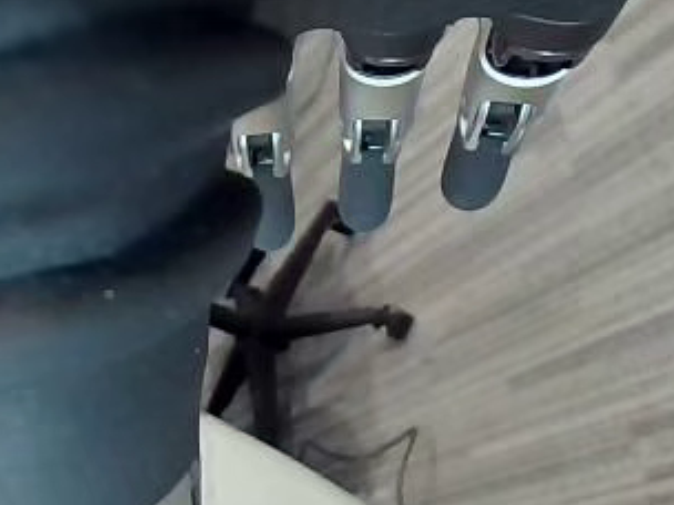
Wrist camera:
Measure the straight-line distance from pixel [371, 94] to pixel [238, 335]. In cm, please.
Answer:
roughly 104 centimeters
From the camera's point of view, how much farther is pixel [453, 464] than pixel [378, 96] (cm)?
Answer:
roughly 75 centimeters
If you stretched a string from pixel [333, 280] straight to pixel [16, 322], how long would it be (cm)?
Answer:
roughly 124 centimeters
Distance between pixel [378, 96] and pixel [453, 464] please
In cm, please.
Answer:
roughly 83 centimeters
